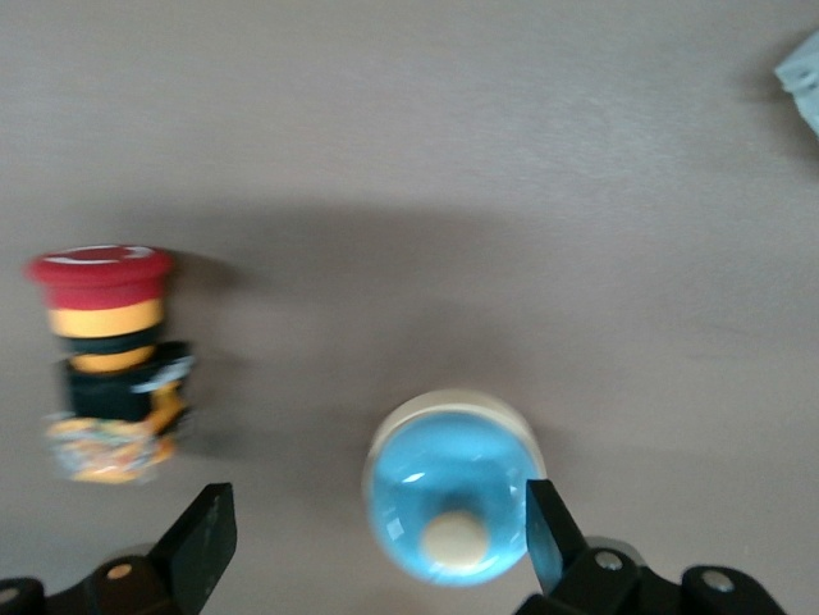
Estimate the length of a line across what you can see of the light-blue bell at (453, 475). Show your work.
True size: about 6.4 cm
Opposite edges: (427, 580), (475, 391)
Apparent size = sqrt((475 - 427)^2 + (580 - 391)^2) = 195 px
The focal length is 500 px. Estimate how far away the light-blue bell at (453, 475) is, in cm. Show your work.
Depth = focal length * true size / apparent size = 500 * 6.4 / 195 = 16.4 cm
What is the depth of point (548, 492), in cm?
13.8
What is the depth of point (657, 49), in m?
0.150
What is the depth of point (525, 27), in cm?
15.1
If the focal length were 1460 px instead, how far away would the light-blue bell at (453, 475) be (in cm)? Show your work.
Depth = focal length * true size / apparent size = 1460 * 6.4 / 195 = 47.9 cm
